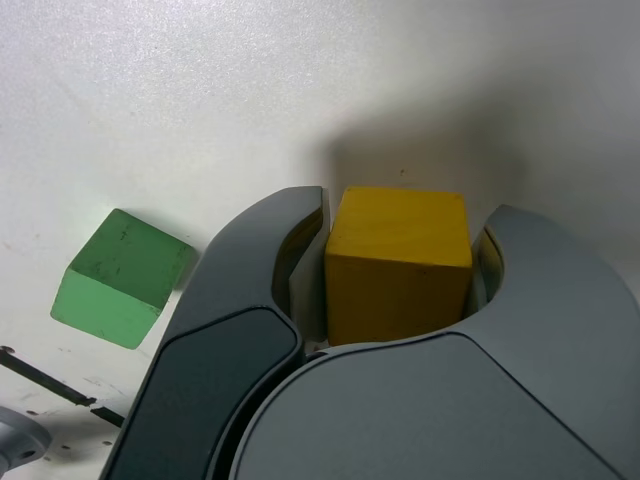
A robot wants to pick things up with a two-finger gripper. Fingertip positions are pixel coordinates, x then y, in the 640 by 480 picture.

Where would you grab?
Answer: [[66, 233], [191, 294]]

